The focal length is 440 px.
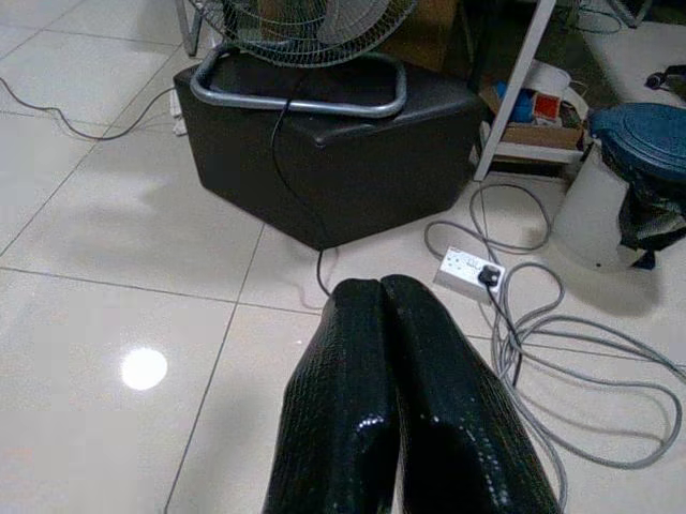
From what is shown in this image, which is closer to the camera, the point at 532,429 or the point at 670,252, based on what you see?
the point at 532,429

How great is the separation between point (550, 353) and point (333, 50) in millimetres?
731

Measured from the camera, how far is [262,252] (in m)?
1.021

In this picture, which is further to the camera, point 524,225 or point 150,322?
point 524,225

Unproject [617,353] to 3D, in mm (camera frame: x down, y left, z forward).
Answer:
(200, -577, 887)

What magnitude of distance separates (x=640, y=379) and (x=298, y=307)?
0.702 metres

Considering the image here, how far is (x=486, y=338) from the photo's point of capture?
2.940 feet

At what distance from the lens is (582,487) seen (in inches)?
28.75

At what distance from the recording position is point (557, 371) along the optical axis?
2.821 ft

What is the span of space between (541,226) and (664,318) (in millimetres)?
331

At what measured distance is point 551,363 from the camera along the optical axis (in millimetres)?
868

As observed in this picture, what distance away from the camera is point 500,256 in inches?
41.07

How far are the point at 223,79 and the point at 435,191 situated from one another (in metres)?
0.536

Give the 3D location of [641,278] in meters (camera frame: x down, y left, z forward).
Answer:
(0.052, -0.712, 1.009)

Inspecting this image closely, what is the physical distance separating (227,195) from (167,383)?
1.581ft

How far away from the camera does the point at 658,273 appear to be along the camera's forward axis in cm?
102.1

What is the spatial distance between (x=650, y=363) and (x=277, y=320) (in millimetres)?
768

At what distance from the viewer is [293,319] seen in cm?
91.3

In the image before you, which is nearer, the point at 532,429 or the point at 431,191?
the point at 532,429

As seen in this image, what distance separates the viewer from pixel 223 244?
1.033 meters

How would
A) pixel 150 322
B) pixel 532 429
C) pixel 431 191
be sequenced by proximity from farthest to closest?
pixel 431 191
pixel 150 322
pixel 532 429

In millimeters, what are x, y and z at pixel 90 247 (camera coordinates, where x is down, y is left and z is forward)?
(-20, 580, 1018)

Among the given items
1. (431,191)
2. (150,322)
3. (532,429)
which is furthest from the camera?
(431,191)
